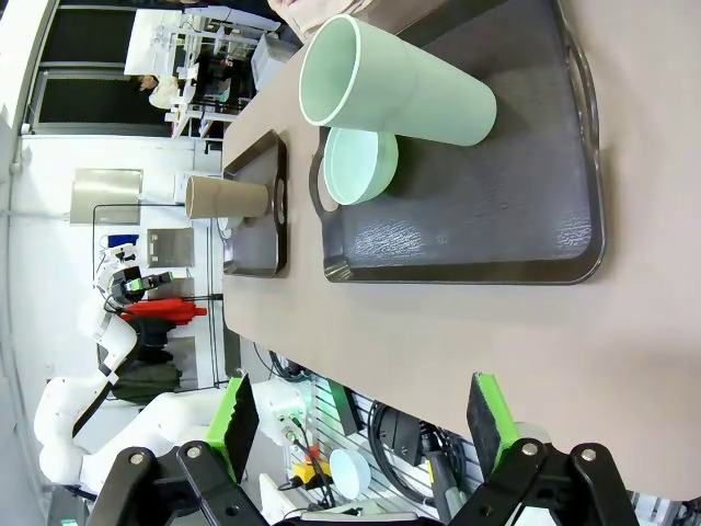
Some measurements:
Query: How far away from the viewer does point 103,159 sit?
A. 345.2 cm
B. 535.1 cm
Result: A.
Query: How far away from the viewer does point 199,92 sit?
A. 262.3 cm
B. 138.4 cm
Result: A.
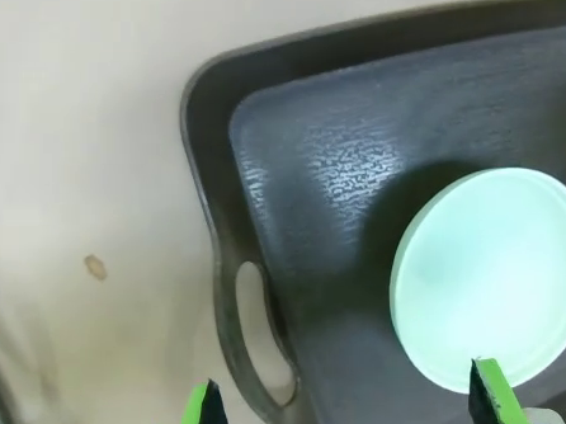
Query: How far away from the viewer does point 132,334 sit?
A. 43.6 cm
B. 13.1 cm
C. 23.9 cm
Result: C.
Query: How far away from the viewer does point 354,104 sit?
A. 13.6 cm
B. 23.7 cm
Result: B.
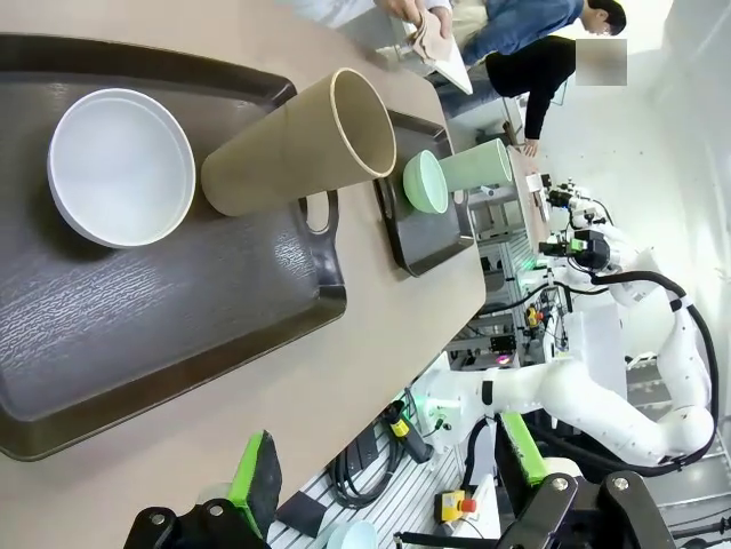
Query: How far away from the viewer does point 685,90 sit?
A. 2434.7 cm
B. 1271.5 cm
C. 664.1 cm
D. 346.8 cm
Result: D.
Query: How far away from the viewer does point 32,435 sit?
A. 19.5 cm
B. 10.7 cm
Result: A.
